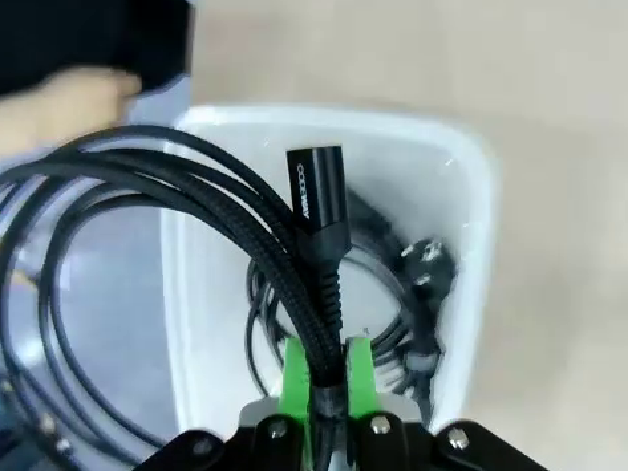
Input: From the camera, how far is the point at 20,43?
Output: It's 381 mm away.
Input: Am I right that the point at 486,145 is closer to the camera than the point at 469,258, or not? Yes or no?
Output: no
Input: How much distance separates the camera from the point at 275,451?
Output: Looks like 96 mm.
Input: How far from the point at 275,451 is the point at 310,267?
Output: They're about 54 mm apart.
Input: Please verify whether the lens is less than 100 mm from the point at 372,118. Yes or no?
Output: no
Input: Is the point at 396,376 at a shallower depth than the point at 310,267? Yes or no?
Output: no
